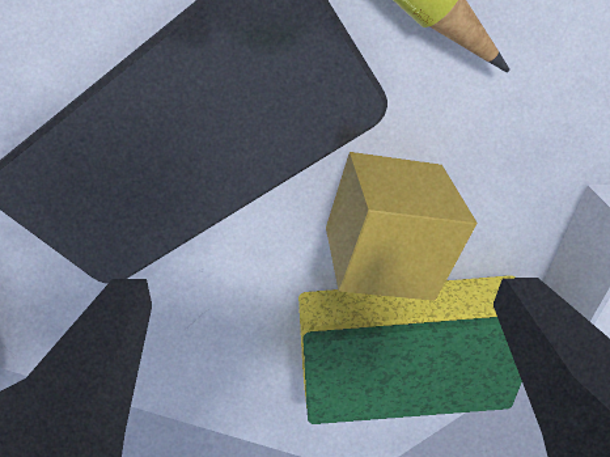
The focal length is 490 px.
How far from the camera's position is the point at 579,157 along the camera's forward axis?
211 mm

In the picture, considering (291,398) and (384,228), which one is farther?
(291,398)

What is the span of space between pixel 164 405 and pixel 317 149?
20.0 centimetres

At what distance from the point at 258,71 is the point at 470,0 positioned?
7.5 centimetres

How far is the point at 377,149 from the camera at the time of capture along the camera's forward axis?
0.652ft

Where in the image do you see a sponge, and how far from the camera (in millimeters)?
(405, 354), 234 millimeters

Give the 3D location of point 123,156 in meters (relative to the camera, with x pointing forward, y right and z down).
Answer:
(0.180, -0.069, -0.027)

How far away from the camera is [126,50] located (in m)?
0.163

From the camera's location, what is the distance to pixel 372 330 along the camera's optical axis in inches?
8.88

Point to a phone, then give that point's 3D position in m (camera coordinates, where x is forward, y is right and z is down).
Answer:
[194, 122], at (0.174, -0.040, -0.039)

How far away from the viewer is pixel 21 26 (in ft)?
0.507

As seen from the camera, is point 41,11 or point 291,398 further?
point 291,398

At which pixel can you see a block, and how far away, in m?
(395, 227), 0.173 m

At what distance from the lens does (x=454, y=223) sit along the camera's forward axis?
0.572 feet

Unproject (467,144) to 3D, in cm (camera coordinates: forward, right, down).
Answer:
(20.1, 6.6, -3.4)

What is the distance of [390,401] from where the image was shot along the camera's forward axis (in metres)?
0.258

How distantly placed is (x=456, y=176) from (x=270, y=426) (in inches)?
8.16

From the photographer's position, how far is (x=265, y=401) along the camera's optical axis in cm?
30.6

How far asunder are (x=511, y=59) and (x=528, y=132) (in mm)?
34
